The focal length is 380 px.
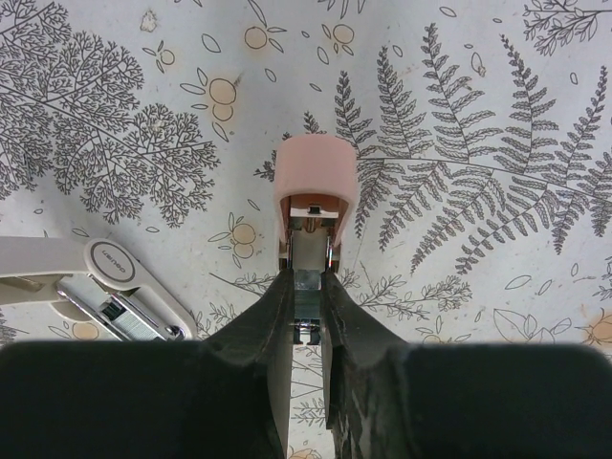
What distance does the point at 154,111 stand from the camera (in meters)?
0.152

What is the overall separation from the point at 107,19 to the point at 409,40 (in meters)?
0.116

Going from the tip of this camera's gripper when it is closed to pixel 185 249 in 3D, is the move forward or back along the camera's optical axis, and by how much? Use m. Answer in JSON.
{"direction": "forward", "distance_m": 0.020}

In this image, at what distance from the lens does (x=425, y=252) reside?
17.0 centimetres

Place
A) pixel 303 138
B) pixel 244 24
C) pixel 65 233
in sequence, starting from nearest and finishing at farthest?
pixel 303 138, pixel 244 24, pixel 65 233

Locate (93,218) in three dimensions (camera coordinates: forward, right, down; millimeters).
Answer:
(165, -96, -7)

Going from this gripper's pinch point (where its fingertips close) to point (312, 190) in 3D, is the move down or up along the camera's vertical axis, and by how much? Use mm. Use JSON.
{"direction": "up", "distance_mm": 29}

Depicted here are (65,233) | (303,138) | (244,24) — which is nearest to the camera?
(303,138)

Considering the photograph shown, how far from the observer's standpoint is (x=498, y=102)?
15.1cm

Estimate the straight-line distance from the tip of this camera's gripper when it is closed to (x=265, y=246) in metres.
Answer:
0.030

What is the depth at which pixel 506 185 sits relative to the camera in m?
0.161

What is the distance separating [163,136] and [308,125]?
6.0 centimetres

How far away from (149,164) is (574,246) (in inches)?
7.55

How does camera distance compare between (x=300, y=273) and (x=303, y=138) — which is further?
(x=300, y=273)

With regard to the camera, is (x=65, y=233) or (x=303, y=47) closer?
(x=303, y=47)

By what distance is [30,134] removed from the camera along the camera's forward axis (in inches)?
6.07

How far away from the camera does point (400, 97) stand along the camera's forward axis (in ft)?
0.493

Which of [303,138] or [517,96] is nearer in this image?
[303,138]

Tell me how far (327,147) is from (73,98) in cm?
12.0

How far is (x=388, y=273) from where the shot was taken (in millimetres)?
173

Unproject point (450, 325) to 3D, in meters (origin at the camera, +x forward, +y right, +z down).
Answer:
(0.180, 0.068, 0.044)

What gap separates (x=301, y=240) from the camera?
0.144 meters

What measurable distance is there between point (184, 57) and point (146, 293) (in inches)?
3.95

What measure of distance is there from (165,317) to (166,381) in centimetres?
15.0

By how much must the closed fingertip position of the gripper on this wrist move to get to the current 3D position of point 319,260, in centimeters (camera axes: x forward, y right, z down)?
(-0.2, 0.5, -0.8)

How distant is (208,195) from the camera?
162 mm

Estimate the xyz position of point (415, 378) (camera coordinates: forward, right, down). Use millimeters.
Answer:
(32, 9, 12)
